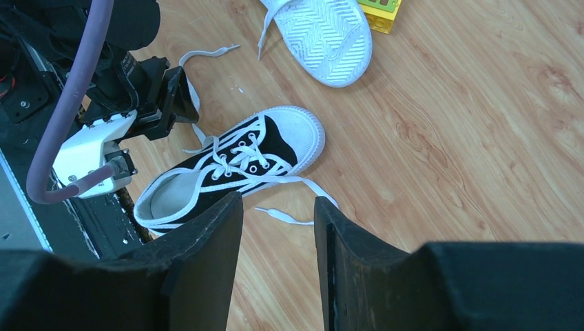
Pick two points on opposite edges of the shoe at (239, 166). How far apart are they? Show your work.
True size ≈ 19.7 cm
Endpoints: (152, 182), (319, 153)
Size in pixels = √((319 - 152)² + (182 - 153)²) = 169 px
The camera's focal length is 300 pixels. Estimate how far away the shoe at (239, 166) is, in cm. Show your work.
Depth = focal length · true size / size in pixels = 300 · 19.7 / 169 = 35.0 cm
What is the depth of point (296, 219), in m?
0.384
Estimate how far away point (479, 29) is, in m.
0.386
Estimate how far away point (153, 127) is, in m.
0.274
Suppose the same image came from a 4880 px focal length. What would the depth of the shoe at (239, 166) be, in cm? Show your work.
Depth = focal length · true size / size in pixels = 4880 · 19.7 / 169 = 568.9 cm
